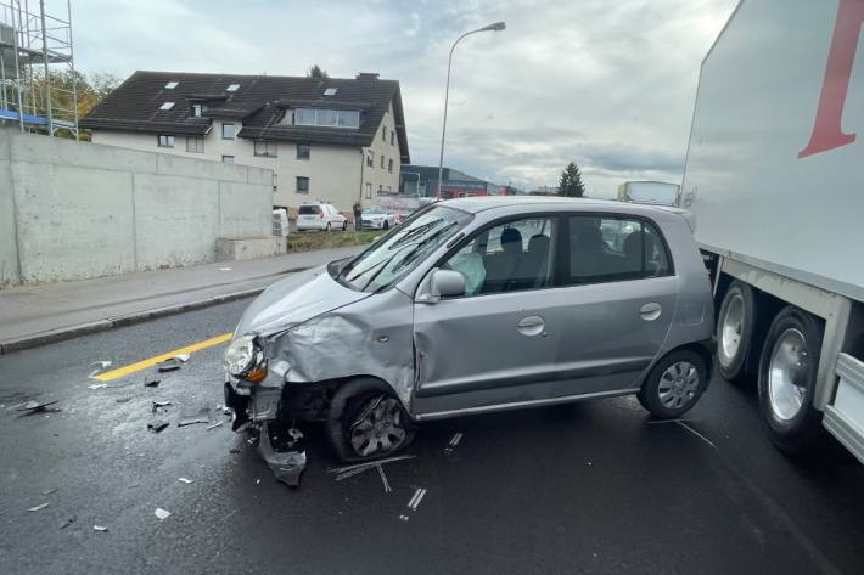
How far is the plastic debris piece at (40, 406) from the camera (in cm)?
410.2
